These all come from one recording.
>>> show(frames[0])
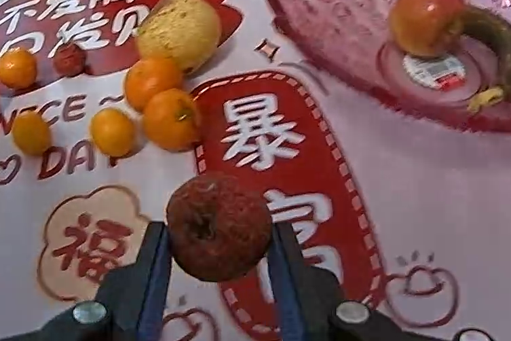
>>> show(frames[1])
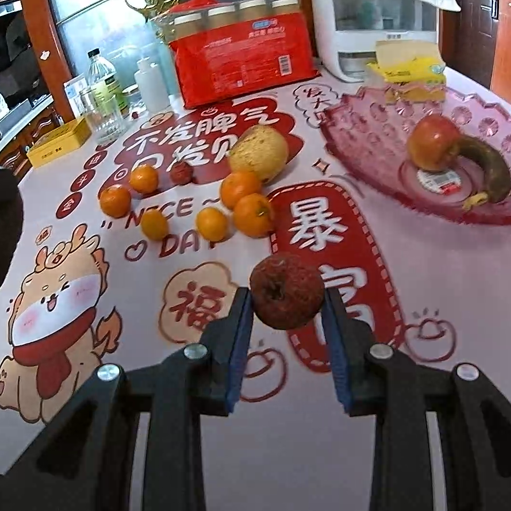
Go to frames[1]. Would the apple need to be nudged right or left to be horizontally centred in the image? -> Left.
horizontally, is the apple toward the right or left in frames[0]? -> Right.
